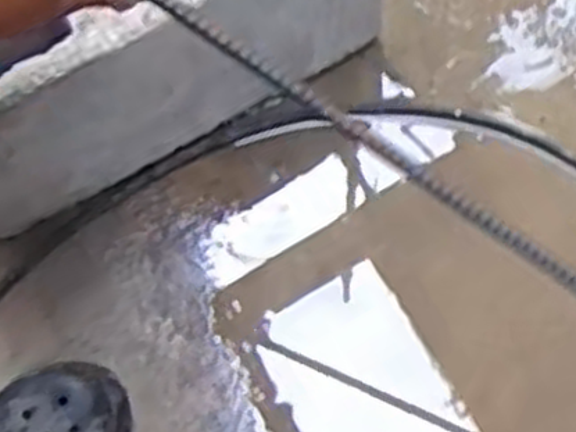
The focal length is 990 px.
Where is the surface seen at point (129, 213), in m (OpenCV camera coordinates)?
(-0.137, -0.003, 0.904)

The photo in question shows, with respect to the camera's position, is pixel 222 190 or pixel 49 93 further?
pixel 222 190

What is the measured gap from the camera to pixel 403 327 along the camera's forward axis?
2.786 ft

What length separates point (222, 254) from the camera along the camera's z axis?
0.880 m

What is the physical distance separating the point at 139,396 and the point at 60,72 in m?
0.270

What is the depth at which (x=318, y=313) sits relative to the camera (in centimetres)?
85.9

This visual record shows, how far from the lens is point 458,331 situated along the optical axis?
0.854m

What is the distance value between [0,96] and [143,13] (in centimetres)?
11.8

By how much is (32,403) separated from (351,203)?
306 mm

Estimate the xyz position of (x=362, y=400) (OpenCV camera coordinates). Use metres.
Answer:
(0.064, 0.155, 0.830)

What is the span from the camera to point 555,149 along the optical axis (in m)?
0.895

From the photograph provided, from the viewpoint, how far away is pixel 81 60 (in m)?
0.747

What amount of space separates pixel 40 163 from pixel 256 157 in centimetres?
19.5

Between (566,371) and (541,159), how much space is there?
198 mm

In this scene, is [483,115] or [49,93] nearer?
[49,93]

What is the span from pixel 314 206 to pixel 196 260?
11.3cm

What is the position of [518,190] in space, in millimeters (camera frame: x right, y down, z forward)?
(212, -23, 888)

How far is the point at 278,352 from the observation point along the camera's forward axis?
848 mm

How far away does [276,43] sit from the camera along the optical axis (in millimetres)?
867

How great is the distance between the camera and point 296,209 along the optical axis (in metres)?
0.892
